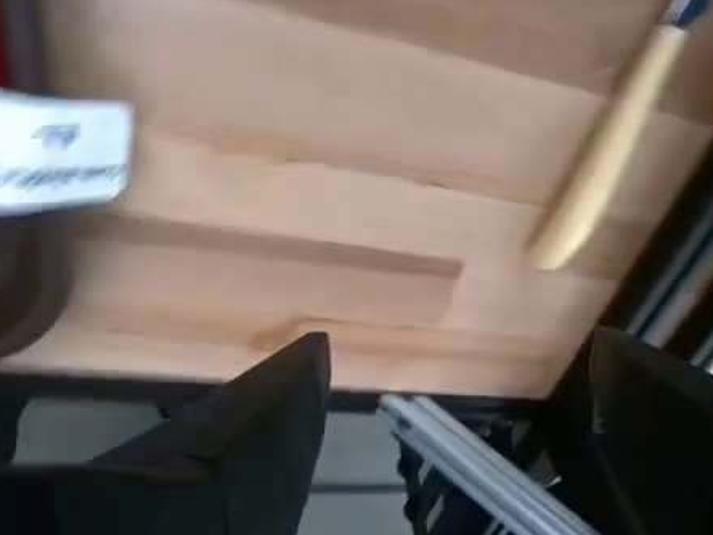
The estimated depth of the surface at 654,357 from the camera is 8.3 cm.
From the lens, the surface at 505,151 is about 21.2 cm away.
Measured from the camera, the surface at 641,471 is 8.1 cm away.
The distance between the lens and the surface at 135,102 is 18.6 cm.
The distance between the lens and the surface at 448,224 is 23.2 cm.
